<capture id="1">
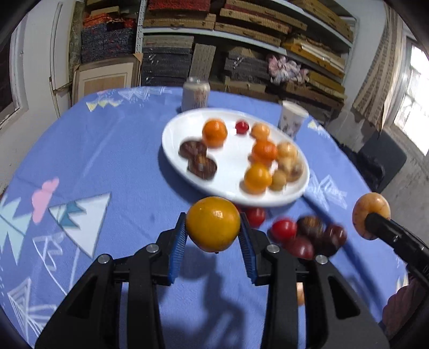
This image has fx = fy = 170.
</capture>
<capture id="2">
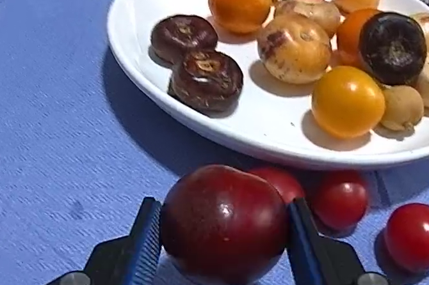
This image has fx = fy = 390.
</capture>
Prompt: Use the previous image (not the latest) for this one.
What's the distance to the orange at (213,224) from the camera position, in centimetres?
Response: The orange at (213,224) sits about 9.4 cm away.

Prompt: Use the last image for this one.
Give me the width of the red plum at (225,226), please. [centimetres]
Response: 3.6 cm, roughly.

